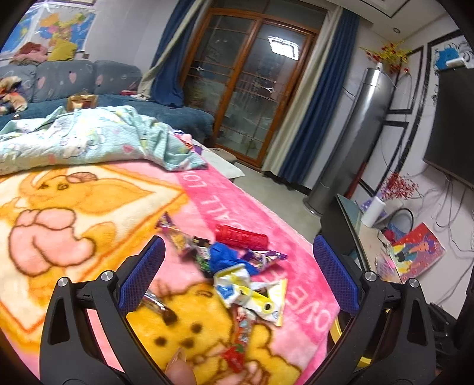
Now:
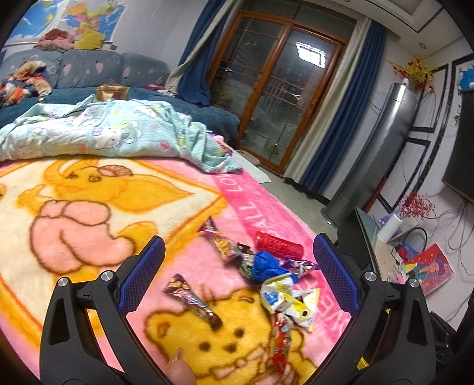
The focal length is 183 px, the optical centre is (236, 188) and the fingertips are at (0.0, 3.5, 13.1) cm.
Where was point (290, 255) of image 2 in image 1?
[254, 246]
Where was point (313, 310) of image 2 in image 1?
[279, 303]
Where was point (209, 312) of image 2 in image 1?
[161, 306]
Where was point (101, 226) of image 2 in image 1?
[67, 229]
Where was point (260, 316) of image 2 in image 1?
[220, 310]
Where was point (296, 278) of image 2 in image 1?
[253, 269]
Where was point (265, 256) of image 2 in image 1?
[218, 247]
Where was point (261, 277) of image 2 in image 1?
[215, 270]
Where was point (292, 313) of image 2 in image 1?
[253, 307]
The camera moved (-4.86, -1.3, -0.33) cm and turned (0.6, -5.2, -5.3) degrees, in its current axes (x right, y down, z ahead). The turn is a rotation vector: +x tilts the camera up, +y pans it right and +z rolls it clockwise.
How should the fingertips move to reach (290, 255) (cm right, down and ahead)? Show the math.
Match in image 1: (254, 246)
Lens distortion: too large to triangulate
Depth by eye ≈ 29.7 cm
Right of the camera ≈ 9.4 cm
Down from the camera ≈ 11.7 cm
From the fingertips = (right, down, depth) - fingertips = (9.4, 11.7, 29.7) - (0.0, 3.5, 13.1) = (9.4, 8.2, 16.6) cm
Between the fingers? no
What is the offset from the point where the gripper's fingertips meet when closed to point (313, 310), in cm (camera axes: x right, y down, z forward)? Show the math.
Match in image 1: (279, 303)
Lens distortion: too large to triangulate
Depth by eye ≈ 19.7 cm
Right of the camera ≈ 10.8 cm
Down from the camera ≈ 17.1 cm
From the fingertips = (right, down, depth) - fingertips = (10.8, 17.1, 19.7) - (0.0, 3.5, 13.1) = (10.8, 13.6, 6.6) cm
Between the fingers? no
